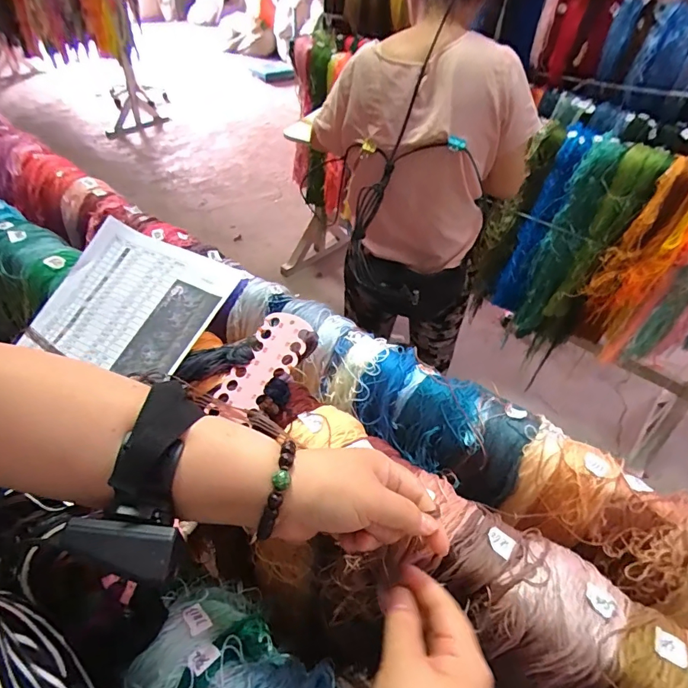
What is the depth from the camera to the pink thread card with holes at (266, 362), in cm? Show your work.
Edges: (301, 318), (223, 416)
Real span across the line of sight ≈ 12.4 cm
Span in pixels = √((301 - 223)² + (416 - 318)²) = 125 px
Focal length ≈ 440 px
Depth = focal length · real span / span in pixels = 440 · 12.4 / 125 = 43.6 cm
